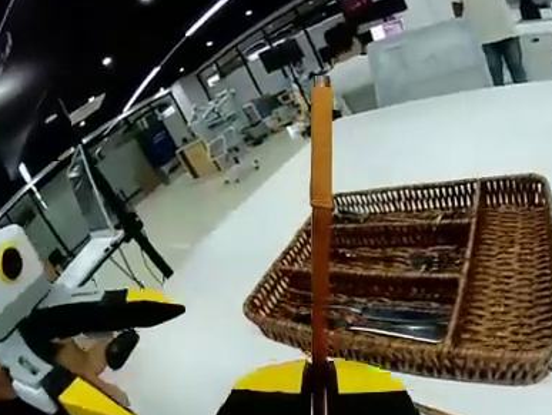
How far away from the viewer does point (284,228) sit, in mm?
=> I'd estimate 605 mm.
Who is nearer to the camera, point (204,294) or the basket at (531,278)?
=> The basket at (531,278), it seems.
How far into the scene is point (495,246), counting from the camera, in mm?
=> Approximately 286 mm.
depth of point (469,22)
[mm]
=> It's about 710 mm away.
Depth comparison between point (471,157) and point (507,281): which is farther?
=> My answer is point (471,157).
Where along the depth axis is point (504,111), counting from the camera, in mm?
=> 558 mm or so.
